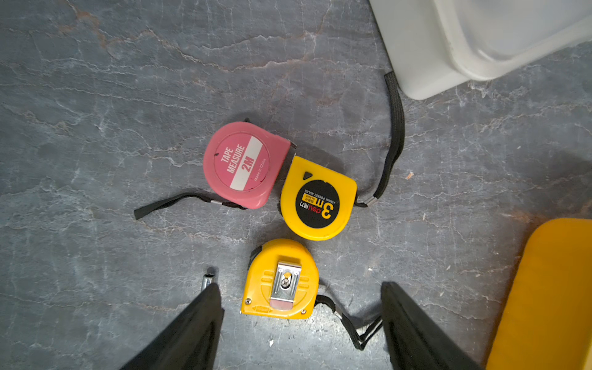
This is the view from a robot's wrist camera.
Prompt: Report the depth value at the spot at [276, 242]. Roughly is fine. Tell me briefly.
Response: 17 centimeters, roughly.

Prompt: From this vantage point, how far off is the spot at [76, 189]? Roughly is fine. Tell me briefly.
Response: The camera is 16 centimeters from the spot at [76, 189].

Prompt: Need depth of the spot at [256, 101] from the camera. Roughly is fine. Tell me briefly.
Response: Approximately 18 centimeters.

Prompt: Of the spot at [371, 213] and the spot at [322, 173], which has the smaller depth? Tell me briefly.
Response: the spot at [322, 173]

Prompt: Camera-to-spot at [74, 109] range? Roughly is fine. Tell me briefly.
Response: It's roughly 16 centimeters from the lens.

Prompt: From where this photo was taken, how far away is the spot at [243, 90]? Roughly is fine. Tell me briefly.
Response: Roughly 18 centimeters.

